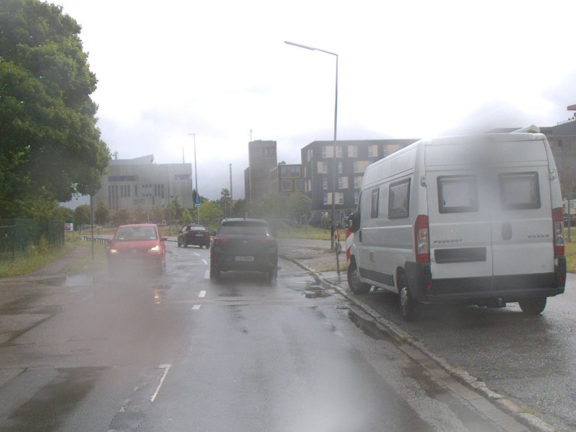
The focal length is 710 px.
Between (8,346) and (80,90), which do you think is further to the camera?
(80,90)

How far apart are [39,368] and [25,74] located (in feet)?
89.1

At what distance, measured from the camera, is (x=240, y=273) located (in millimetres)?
17680

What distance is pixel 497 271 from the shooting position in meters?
9.60

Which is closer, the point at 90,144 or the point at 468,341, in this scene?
the point at 468,341

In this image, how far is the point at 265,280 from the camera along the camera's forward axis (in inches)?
701

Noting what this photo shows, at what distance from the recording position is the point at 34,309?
1295 cm

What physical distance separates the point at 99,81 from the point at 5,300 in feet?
74.5

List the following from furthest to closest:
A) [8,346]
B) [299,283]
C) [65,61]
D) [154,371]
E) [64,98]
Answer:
[64,98], [65,61], [299,283], [8,346], [154,371]

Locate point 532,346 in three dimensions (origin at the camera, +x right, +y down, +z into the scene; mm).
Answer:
(2705, 1374, 7981)

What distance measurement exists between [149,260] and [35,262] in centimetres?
759

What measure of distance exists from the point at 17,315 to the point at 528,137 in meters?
8.65

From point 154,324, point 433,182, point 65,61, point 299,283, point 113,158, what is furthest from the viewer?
point 113,158

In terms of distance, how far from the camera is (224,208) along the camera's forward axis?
17617mm

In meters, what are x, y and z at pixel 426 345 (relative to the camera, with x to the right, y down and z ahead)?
(1.62, 1.45, 8.43)

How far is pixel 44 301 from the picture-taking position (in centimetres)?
1453

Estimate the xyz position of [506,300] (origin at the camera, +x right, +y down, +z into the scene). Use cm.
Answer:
(316, 116, 1042)

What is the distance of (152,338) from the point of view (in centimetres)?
904

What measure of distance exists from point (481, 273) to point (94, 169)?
27.3m

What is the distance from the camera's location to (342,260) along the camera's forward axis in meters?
20.1

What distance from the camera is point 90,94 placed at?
35155 millimetres

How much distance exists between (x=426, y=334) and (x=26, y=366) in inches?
195

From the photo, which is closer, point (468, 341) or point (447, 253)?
point (468, 341)
